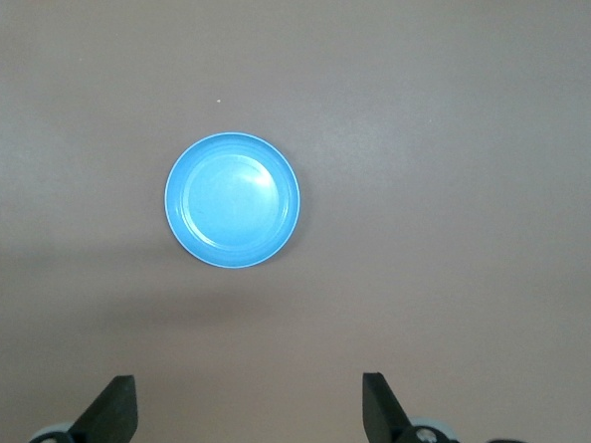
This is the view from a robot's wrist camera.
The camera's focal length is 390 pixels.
Straight-line distance, gripper fingertips to the plate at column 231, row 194? Round it.
44 centimetres

